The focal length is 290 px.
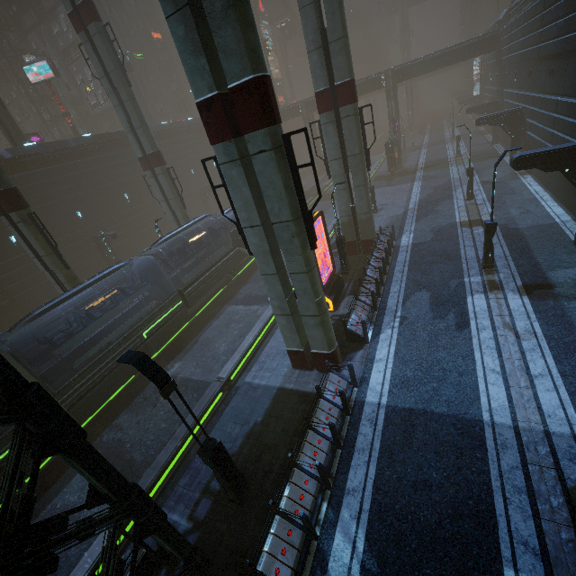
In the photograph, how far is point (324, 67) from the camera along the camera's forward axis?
49.8 feet

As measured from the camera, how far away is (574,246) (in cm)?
1459

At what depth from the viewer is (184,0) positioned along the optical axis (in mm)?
6641

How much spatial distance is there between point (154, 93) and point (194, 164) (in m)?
17.4

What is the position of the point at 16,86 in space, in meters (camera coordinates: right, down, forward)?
(-46.20, -34.25, 49.03)

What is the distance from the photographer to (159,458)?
36.2 feet

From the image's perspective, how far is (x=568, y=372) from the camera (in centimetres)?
919

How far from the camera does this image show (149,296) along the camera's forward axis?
19.4 meters

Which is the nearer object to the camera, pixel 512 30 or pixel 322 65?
pixel 322 65

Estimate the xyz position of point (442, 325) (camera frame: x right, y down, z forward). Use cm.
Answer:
(666, 161, 1243)

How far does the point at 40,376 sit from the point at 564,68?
113 feet

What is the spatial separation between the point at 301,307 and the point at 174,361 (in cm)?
1091

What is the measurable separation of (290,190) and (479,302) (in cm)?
1037

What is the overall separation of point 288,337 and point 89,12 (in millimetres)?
24332

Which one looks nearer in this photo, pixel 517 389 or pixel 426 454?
pixel 426 454

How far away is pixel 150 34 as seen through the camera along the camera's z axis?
158 ft

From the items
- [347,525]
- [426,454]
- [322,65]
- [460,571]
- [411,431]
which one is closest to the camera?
[460,571]

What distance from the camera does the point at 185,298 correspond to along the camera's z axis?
61.7 feet

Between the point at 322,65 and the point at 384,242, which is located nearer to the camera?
the point at 322,65

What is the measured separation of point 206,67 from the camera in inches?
285

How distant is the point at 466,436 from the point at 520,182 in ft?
80.6

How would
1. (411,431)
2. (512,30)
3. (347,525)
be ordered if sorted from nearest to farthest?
1. (347,525)
2. (411,431)
3. (512,30)

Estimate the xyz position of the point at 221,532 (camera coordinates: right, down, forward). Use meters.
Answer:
(-1.84, 6.80, 8.02)
